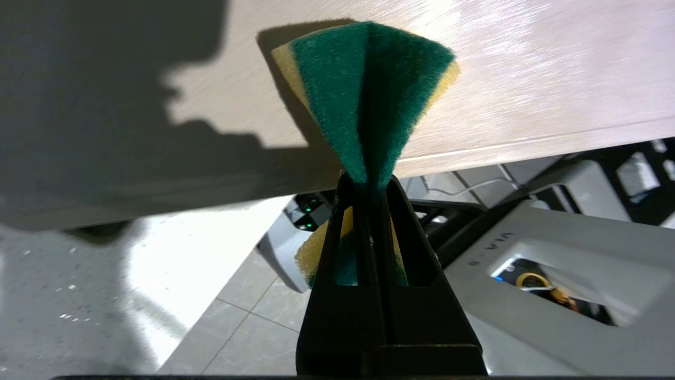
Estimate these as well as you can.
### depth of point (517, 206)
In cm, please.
42.8

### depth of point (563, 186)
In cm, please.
41.1

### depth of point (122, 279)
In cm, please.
27.2

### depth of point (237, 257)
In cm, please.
30.6

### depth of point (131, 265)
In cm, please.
27.2

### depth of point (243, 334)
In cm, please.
119.6

